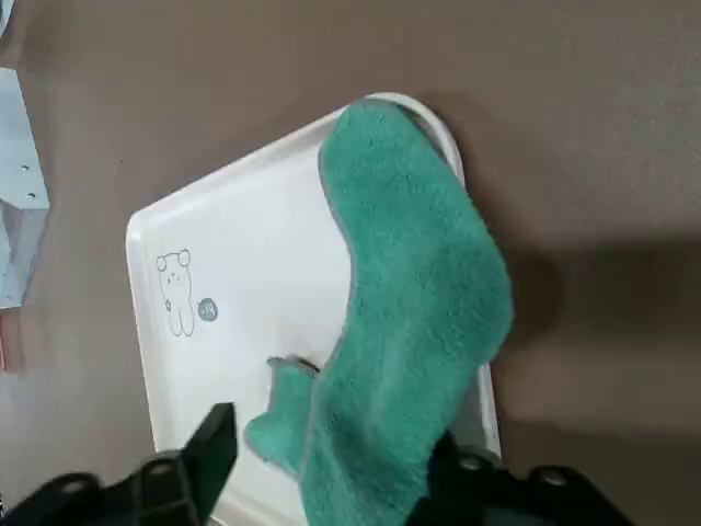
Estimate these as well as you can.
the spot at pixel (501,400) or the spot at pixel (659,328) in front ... The spot at pixel (659,328)
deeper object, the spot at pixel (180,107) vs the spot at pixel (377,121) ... The spot at pixel (180,107)
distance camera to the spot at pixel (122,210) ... 38.3cm
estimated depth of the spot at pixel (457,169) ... 13.7cm
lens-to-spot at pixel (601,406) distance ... 12.3cm
